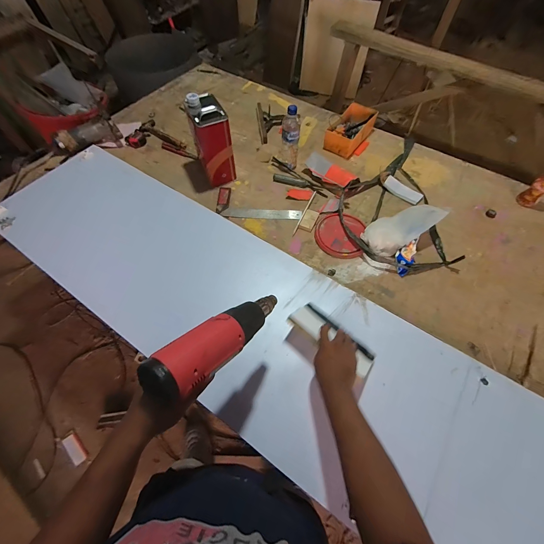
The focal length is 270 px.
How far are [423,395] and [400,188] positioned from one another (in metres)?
0.73

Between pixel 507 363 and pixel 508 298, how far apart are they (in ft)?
0.71

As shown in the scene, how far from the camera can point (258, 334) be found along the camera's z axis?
27.93 inches

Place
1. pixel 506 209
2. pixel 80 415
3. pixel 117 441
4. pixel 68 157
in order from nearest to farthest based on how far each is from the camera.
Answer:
pixel 117 441
pixel 506 209
pixel 68 157
pixel 80 415

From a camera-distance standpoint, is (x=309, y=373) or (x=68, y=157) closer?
(x=309, y=373)

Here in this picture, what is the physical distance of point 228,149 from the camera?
3.096 ft

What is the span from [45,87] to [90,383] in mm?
1993

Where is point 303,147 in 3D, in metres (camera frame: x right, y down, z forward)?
(0.134, -0.528, 1.150)

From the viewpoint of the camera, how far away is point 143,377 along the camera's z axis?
35.3cm

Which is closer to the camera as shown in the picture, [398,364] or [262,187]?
[398,364]

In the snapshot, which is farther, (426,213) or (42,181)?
(42,181)

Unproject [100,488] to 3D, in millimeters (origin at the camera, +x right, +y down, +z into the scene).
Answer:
(-223, 281, 352)

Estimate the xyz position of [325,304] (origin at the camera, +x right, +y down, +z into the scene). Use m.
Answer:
(0.151, 0.093, 0.766)

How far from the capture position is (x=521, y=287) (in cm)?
83.8

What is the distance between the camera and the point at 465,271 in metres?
0.85

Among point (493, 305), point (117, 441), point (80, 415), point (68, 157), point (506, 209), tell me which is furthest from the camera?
point (80, 415)

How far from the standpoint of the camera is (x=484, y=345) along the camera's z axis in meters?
0.73

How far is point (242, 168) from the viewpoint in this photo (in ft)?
3.60

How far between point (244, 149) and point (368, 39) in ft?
4.59

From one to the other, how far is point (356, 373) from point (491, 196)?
925mm

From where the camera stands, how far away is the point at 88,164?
1.04 m

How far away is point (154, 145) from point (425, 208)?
1093 mm

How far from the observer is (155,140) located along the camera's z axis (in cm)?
117.7
